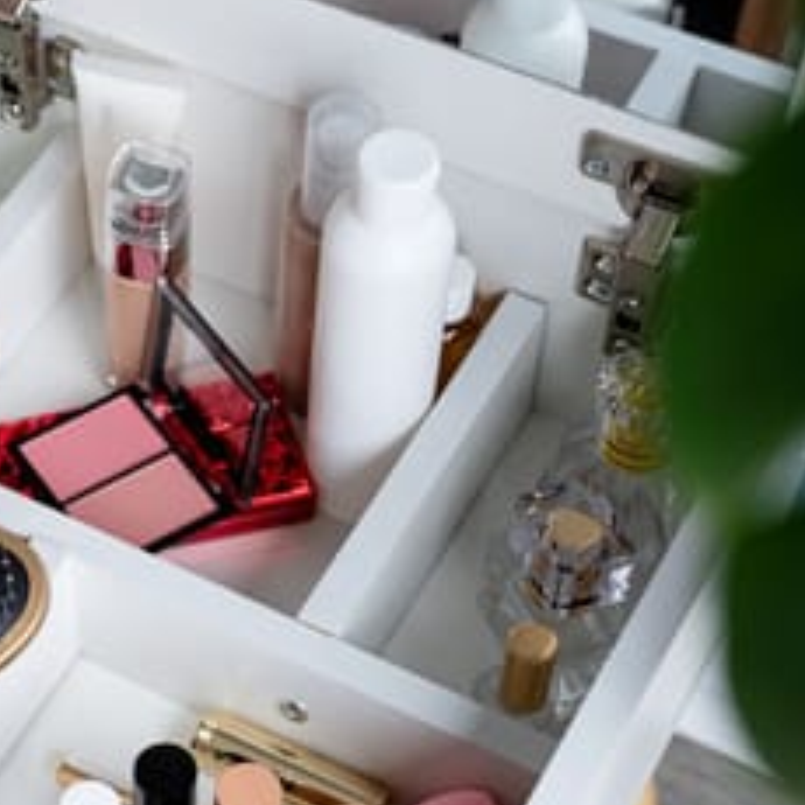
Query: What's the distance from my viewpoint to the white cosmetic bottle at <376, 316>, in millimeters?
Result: Roughly 1376 mm from the viewpoint.
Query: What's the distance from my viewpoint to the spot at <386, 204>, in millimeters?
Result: Roughly 1339 mm from the viewpoint.
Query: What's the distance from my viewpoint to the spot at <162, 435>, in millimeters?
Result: Roughly 1459 mm from the viewpoint.
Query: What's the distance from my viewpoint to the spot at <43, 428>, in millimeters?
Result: Roughly 1462 mm from the viewpoint.
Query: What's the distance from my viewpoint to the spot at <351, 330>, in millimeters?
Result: Roughly 1383 mm from the viewpoint.
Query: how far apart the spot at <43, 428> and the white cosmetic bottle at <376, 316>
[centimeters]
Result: Approximately 15 cm.
